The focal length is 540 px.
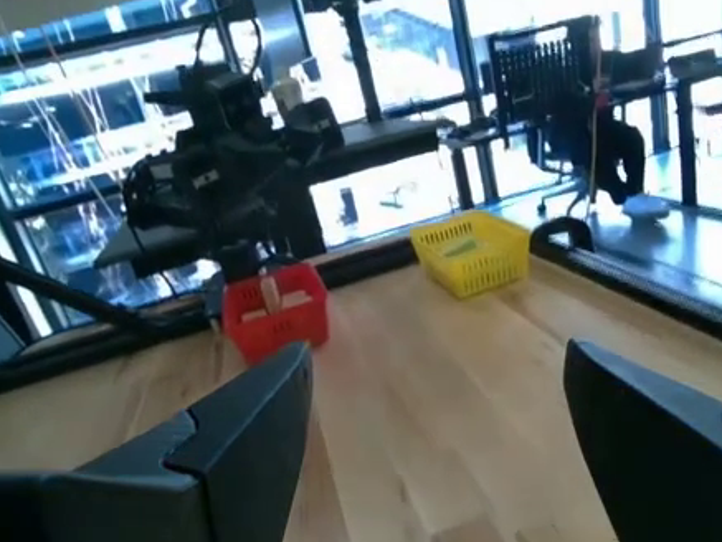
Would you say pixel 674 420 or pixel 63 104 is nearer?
pixel 674 420

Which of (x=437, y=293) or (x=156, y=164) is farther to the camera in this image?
(x=156, y=164)

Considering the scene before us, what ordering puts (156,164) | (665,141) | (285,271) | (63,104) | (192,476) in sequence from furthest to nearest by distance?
(665,141)
(63,104)
(156,164)
(285,271)
(192,476)

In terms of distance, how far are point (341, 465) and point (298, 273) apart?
0.345 m

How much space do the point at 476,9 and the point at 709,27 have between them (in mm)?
1985

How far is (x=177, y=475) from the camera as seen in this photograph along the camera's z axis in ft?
0.196

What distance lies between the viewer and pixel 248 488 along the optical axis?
73 mm

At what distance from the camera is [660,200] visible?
10.594 feet

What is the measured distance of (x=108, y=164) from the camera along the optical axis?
319.8 cm

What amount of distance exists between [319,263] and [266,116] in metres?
0.256

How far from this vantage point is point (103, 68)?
3.071m

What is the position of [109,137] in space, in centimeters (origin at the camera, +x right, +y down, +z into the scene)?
(-143.7, -76.4, 316.6)

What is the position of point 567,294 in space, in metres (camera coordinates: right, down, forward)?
(0.220, 0.026, 0.560)

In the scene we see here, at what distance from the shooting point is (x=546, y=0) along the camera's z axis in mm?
3260

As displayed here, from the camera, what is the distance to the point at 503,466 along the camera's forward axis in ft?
1.152

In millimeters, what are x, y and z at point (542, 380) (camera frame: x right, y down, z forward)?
(149, 90, 432)

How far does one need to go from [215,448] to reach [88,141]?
354.1cm

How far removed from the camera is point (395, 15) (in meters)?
3.086

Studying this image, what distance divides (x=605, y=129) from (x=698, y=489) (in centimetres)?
322.4

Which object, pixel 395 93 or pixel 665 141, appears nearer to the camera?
pixel 395 93

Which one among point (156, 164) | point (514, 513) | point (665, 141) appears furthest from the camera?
point (665, 141)

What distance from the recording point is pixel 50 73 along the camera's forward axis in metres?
3.036

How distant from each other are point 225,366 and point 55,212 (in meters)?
3.143
